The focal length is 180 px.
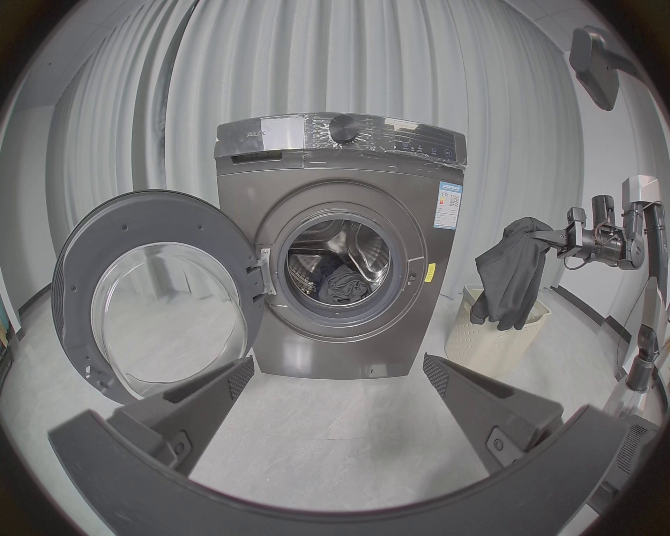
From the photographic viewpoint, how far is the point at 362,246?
0.73m

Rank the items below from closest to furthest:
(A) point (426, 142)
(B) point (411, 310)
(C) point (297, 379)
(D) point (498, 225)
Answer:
(A) point (426, 142) < (B) point (411, 310) < (C) point (297, 379) < (D) point (498, 225)

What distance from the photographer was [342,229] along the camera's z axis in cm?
69.7

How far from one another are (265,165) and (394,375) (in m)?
0.81

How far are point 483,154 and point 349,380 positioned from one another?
1389 millimetres

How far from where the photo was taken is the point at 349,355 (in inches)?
22.62

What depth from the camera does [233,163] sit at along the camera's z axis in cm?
34.3

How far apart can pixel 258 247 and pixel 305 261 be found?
1.153 ft

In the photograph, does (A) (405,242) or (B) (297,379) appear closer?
(A) (405,242)

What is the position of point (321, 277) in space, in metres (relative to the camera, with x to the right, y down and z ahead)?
(-0.058, 0.048, 0.798)

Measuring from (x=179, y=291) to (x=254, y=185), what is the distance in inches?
51.08

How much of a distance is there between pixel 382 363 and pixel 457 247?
907 mm

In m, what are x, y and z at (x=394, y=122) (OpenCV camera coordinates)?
(0.129, -0.310, 0.312)

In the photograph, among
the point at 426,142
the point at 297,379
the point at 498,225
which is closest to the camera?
the point at 426,142

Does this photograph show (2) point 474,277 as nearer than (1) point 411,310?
No

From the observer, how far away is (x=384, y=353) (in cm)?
57.3

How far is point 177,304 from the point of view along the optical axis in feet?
3.29

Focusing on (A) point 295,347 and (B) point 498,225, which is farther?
(B) point 498,225

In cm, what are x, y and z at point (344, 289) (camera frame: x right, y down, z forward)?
(3.5, 7.8, 61.6)

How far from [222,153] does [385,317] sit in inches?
23.68

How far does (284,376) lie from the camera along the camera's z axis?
25.35 inches

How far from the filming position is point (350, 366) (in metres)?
0.60

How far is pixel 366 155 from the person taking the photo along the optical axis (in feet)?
1.10
